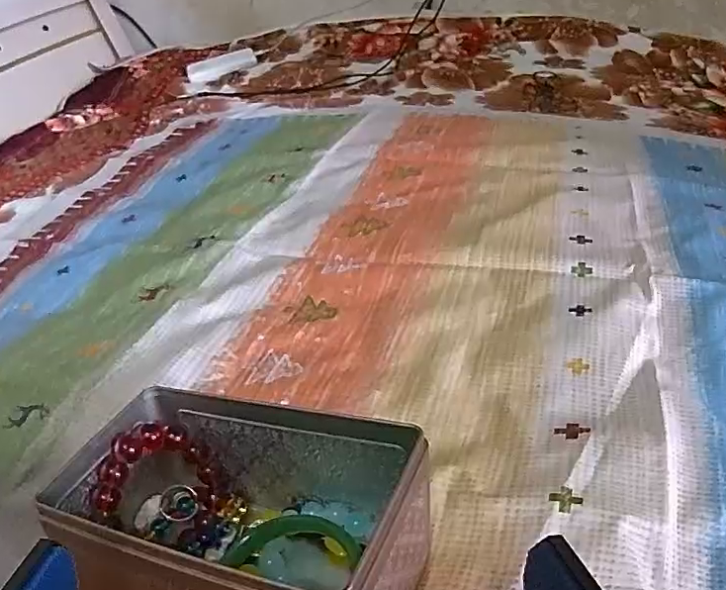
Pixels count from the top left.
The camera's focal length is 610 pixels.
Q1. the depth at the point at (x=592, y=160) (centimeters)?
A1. around 65 centimeters

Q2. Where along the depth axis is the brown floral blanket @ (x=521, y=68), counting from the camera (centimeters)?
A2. around 95 centimeters

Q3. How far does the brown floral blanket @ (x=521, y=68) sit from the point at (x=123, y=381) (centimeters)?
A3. around 84 centimeters

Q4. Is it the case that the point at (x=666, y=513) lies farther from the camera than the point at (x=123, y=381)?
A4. no

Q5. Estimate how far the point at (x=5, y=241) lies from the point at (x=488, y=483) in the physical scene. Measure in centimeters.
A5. around 63 centimeters

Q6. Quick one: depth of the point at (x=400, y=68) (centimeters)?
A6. around 100 centimeters

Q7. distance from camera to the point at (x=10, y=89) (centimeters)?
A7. around 104 centimeters

